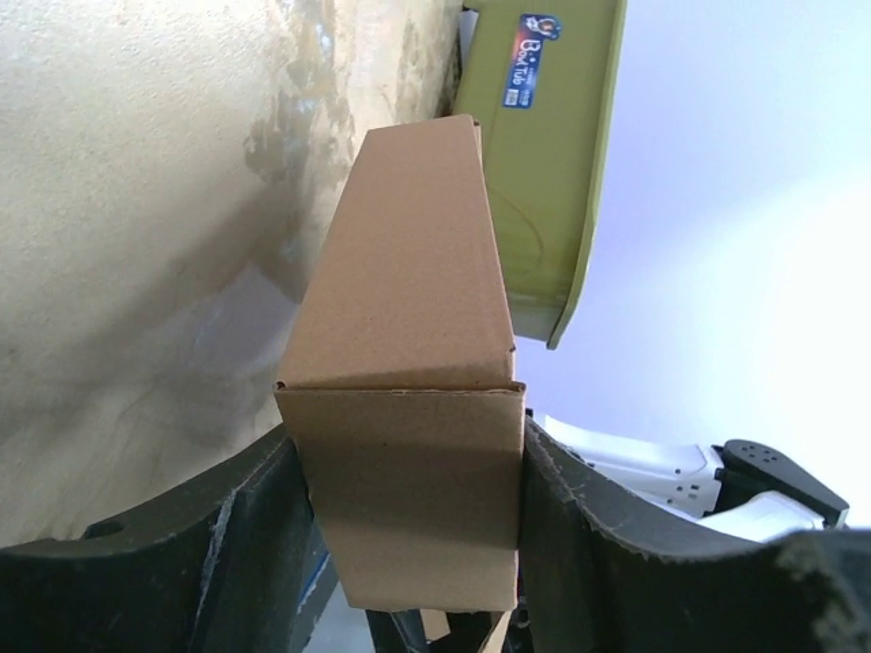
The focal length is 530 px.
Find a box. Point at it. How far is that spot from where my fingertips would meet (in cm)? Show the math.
Where the fingertips would meet: pixel (414, 418), depth: about 14.8 cm
Box: pixel (400, 397), depth: about 10.5 cm
Forward = object depth - fingertip depth = 10.5 - 14.8 = -4.3 cm
Right of the fingertips: about 0.0 cm
Down from the fingertips: about -1.1 cm
Distance = sqrt(forward^2 + right^2 + down^2) = sqrt((-4.3)^2 + 0.0^2 + (-1.1)^2) = 4.4 cm
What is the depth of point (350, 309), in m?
0.122
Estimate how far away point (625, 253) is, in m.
0.820
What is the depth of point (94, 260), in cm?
14.3
